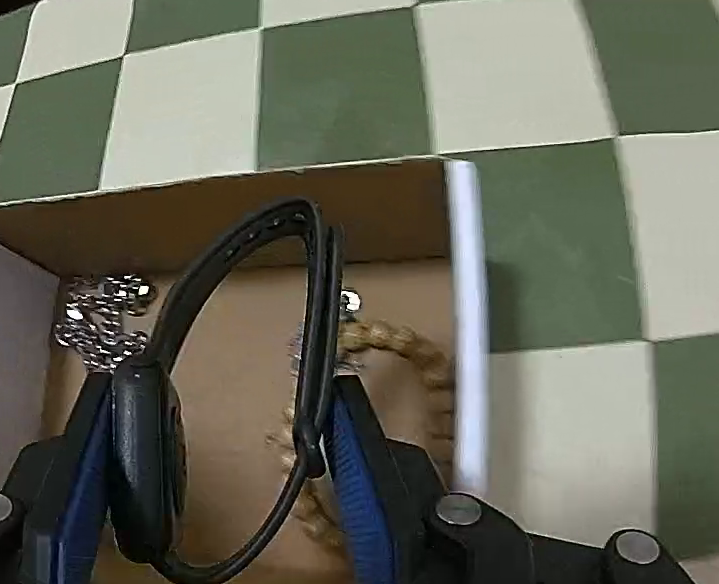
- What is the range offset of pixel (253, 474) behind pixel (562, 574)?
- 0.136 m.
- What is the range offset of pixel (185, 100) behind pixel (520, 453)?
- 0.064 m.
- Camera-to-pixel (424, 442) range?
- 0.205 m.
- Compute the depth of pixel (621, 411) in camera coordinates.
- 0.197 m.
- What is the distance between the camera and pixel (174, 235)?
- 0.201 m.
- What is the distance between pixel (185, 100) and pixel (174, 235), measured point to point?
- 0.093 m.
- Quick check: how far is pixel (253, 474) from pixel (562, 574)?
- 0.152 m.
